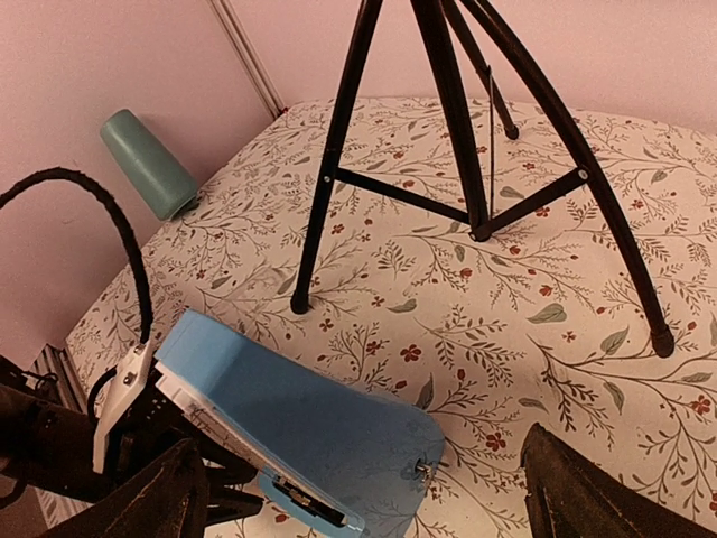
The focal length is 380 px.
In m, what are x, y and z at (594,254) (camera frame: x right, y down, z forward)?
(0.216, -0.011, 0.307)

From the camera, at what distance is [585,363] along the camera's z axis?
25.0cm

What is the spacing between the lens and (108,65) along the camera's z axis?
53.6 cm

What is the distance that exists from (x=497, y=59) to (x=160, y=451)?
0.606 meters

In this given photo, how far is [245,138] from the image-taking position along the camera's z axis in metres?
0.832

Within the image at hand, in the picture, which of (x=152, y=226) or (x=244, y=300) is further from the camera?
(x=152, y=226)

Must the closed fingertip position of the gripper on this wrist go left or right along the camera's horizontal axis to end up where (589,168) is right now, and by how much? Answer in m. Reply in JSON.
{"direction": "right", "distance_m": 0.132}

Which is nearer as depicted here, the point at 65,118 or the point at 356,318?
the point at 356,318

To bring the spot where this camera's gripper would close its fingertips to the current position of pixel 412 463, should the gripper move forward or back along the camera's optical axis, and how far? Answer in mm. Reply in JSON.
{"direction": "forward", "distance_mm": 114}

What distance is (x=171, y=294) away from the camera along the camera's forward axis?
0.499 m

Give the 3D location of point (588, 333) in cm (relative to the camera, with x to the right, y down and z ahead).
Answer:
(18.2, 5.3, 26.4)

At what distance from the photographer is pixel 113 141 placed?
1.803ft

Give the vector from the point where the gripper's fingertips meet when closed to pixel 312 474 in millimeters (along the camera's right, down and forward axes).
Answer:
(-21, 34, 48)

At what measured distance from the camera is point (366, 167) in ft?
1.729

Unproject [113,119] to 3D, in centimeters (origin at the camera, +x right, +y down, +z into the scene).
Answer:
(-43.2, -25.8, 54.1)

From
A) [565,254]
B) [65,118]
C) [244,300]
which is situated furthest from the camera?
[65,118]

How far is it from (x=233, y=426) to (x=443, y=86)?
241mm

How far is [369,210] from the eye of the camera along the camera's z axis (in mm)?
460

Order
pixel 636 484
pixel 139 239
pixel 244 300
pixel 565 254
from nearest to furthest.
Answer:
pixel 636 484
pixel 565 254
pixel 244 300
pixel 139 239

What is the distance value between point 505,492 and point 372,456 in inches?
4.62

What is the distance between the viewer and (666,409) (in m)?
0.200

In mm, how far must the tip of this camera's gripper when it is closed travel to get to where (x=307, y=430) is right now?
52

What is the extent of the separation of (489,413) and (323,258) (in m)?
0.251

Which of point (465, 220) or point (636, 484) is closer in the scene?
point (636, 484)

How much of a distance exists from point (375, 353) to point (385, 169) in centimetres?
27.4

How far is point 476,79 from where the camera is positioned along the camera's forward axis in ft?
1.760

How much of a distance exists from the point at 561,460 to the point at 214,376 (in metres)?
0.103
